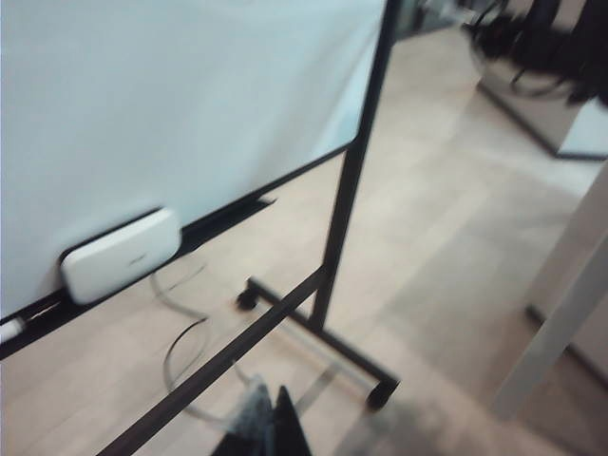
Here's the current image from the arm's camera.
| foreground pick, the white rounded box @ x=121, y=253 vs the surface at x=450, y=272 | the white rounded box @ x=121, y=253 |
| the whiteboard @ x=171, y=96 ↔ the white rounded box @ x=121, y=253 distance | 0.6ft |
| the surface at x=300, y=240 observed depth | 5.5ft |
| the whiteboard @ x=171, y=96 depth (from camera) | 1.5ft |
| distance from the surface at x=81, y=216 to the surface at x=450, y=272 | 4.7ft |
